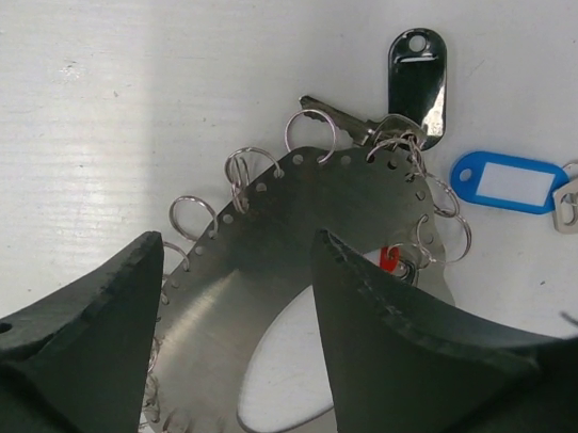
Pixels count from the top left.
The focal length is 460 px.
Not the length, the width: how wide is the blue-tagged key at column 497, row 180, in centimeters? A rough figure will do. 2 cm
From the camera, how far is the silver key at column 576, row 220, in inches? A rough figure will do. 8 in
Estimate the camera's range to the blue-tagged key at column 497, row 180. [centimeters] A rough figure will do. 19 cm
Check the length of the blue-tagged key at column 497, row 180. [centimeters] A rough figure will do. 4 cm
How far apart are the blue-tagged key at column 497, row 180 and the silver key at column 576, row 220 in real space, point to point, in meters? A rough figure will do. 0.04 m
